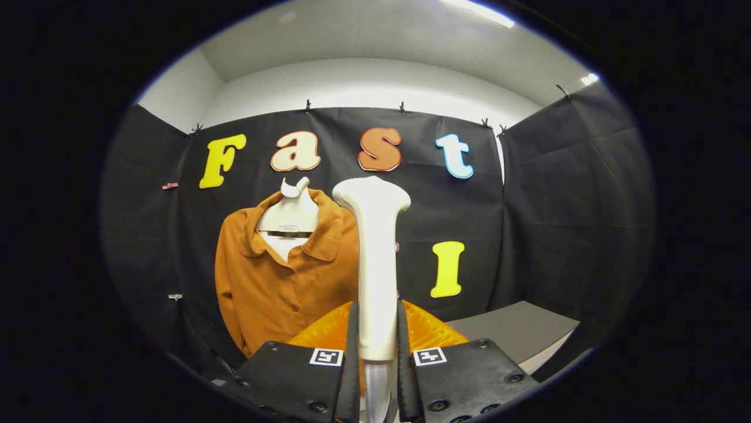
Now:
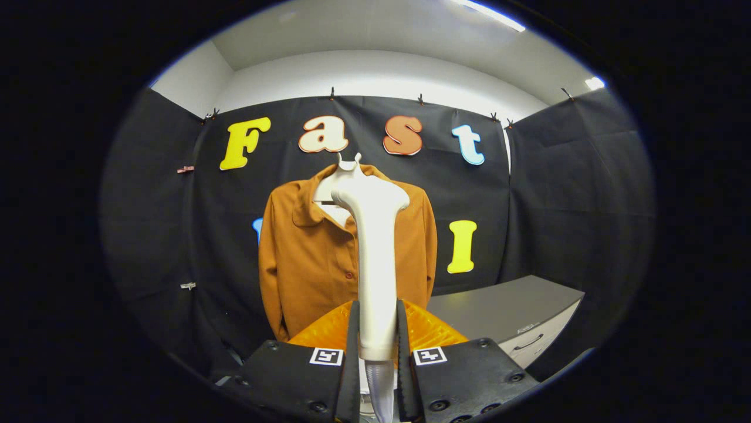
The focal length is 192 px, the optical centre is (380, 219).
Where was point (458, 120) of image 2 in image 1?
[444, 129]
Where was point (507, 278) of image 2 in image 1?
[499, 302]
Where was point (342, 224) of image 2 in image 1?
[284, 258]
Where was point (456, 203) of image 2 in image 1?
[441, 222]
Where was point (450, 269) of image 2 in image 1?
[434, 293]
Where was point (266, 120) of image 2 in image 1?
[242, 137]
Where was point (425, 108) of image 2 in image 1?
[406, 117]
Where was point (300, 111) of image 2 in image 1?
[274, 126]
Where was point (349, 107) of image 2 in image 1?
[324, 121]
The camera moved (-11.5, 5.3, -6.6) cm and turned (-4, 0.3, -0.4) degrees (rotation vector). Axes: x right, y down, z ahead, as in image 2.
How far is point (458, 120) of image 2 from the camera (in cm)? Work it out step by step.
Same point in image 1: (444, 129)
Lens distortion: too large to triangulate
Depth ≈ 91.5 cm
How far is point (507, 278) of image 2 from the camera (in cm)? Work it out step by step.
Same point in image 1: (499, 302)
Lens distortion: too large to triangulate
Depth ≈ 94.5 cm
